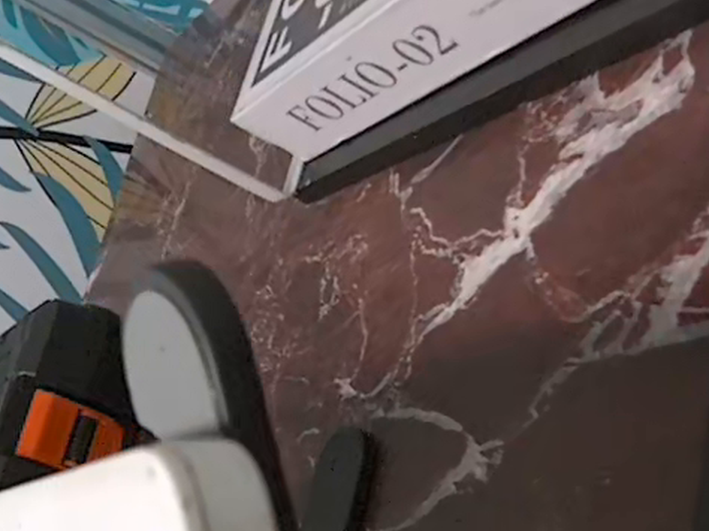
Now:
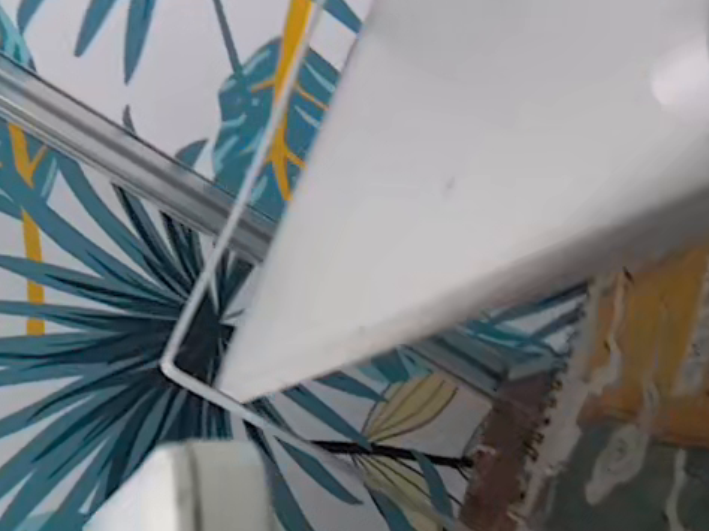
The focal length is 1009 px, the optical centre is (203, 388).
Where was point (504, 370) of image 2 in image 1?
[170, 44]
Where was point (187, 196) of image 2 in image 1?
out of view
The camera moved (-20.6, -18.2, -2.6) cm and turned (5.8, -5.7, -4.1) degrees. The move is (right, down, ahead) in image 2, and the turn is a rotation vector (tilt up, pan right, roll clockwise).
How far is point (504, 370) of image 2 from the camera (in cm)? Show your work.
In image 1: (170, 44)
Lens distortion: small, but non-square pixels can throw off triangulation
Estimated depth ~ 96.2 cm
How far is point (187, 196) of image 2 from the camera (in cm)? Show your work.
In image 1: out of view, so can't triangulate
Estimated depth ~ 91.8 cm
